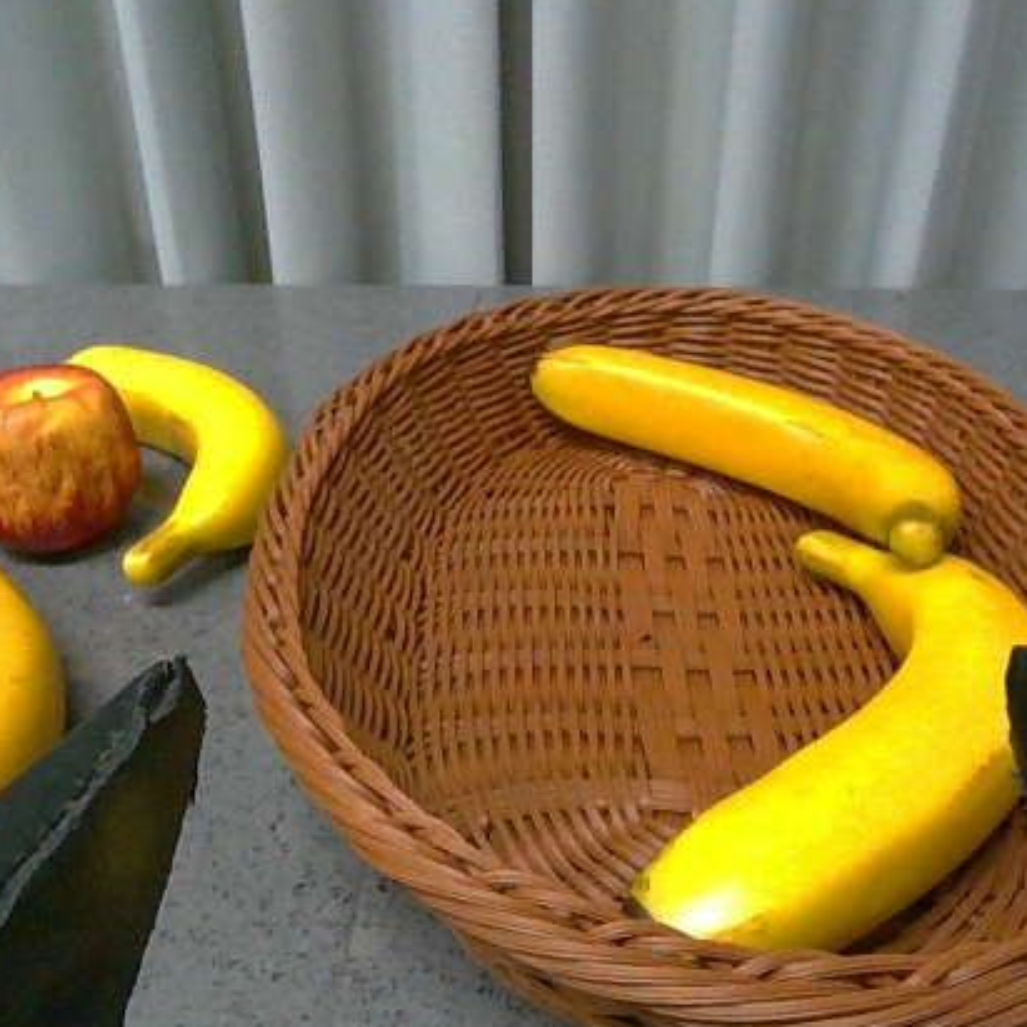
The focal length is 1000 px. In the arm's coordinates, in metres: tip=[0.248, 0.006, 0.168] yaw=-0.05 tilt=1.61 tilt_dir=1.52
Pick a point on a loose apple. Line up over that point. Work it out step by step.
Loose apple: pixel (43, 456)
Where the gripper would land: below the picture
Offset right in the picture ~ -0.178 m
Offset up in the picture ~ 0.245 m
Picture right, in the arm's axes = (cos(yaw), sin(yaw)) = (cos(-0.05), sin(-0.05)) = (0.999, -0.050)
Picture up, in the arm's axes = (-sin(yaw), cos(yaw)) = (0.050, 0.999)
Move = offset right * picture right + offset up * picture up = -0.178 * (0.999, -0.050) + 0.245 * (0.050, 0.999) = (-0.166, 0.254) m
New position = tip + move = (0.248, 0.006) + (-0.166, 0.254) = (0.082, 0.260) m
Distance to move = sqrt((-0.166)**2 + 0.254**2) = 0.303 m
Already lined up (within 0.02 m)? 0.303 >= 0.02, so no
